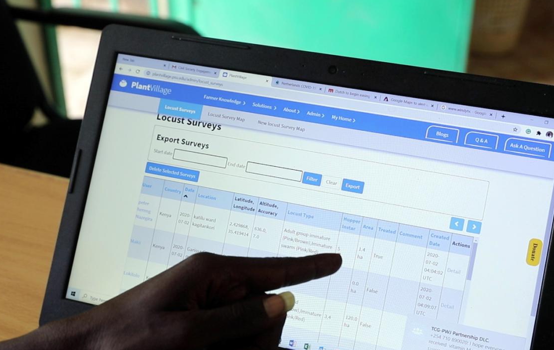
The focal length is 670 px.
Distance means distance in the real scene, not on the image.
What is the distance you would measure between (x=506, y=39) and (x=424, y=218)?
2755mm

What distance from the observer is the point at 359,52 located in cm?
228

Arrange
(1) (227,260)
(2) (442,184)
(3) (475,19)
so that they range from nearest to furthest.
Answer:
(1) (227,260) → (2) (442,184) → (3) (475,19)

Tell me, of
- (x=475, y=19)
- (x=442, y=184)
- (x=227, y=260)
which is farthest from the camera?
(x=475, y=19)

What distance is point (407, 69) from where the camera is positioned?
62 centimetres

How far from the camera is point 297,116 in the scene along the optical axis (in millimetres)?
642

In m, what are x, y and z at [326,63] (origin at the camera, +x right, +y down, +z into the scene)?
(0.05, -0.11, 0.64)

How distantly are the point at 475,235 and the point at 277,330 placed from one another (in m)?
0.20

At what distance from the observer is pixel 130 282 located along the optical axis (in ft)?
2.19

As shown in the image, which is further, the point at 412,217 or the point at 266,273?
the point at 412,217

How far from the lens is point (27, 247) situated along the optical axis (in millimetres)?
884

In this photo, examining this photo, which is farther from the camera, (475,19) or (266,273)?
(475,19)

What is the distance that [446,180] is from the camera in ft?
1.97

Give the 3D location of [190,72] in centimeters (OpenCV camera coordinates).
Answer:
(-9, -10, 67)

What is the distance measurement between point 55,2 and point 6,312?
2.47 m

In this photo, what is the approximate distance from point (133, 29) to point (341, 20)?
1.63 metres

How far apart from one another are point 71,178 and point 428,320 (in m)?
0.38

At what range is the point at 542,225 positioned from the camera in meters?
0.57

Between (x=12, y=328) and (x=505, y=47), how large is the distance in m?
2.84

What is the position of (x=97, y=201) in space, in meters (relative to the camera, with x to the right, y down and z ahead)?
(-0.18, 0.03, 0.68)

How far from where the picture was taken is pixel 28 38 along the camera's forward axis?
7.87 feet

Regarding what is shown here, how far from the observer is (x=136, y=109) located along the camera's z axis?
683mm

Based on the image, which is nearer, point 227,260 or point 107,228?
point 227,260
